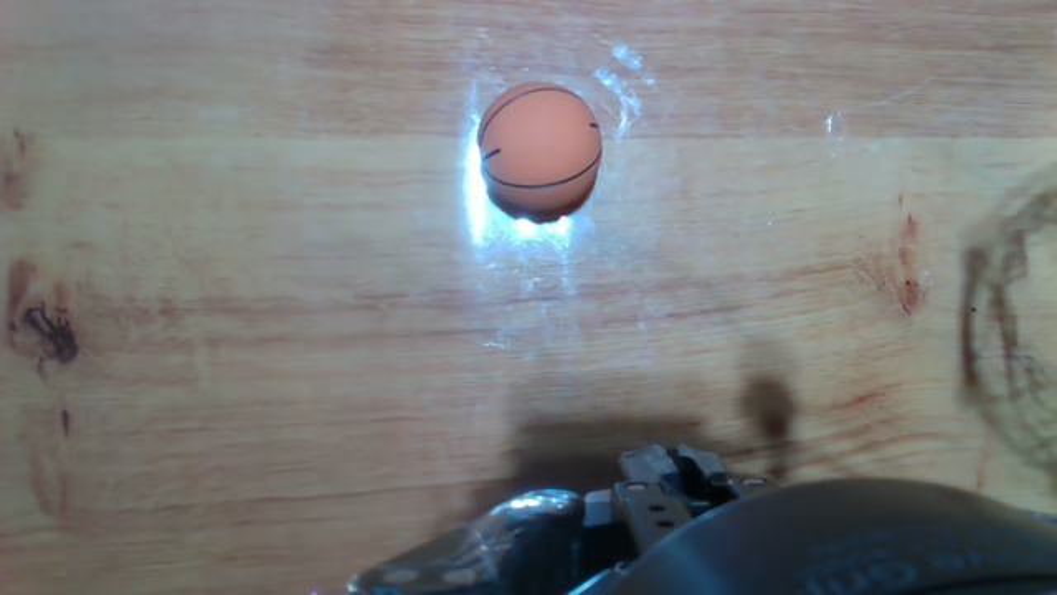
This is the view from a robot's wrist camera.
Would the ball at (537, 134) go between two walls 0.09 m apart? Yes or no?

Yes.

